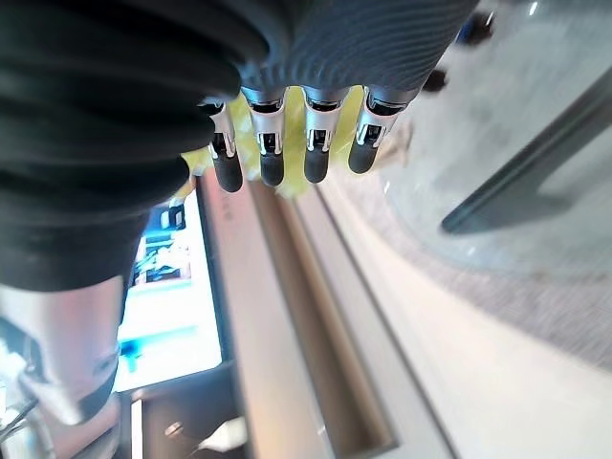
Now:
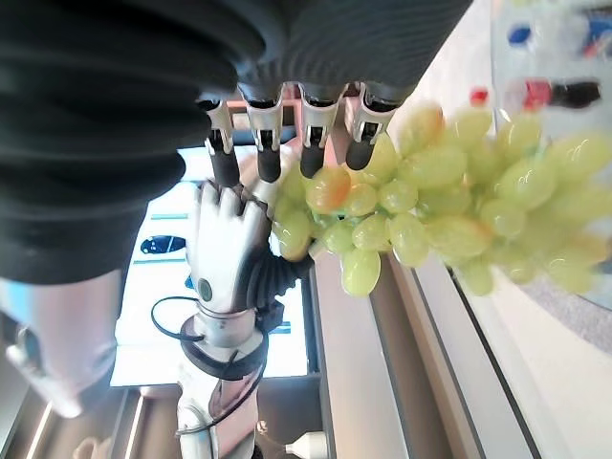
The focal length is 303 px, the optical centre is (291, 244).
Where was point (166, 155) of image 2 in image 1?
on the gripper
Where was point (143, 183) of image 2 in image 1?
on the gripper
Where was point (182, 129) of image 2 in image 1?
on the gripper
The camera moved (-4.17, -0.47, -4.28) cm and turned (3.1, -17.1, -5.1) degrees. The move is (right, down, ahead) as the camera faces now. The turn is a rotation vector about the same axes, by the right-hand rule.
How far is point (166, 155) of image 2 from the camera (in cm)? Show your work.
Match in image 1: it moves with the camera, so can't triangulate
Depth: about 6.7 cm
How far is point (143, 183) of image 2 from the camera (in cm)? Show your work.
Match in image 1: it moves with the camera, so can't triangulate
Depth: about 6.9 cm
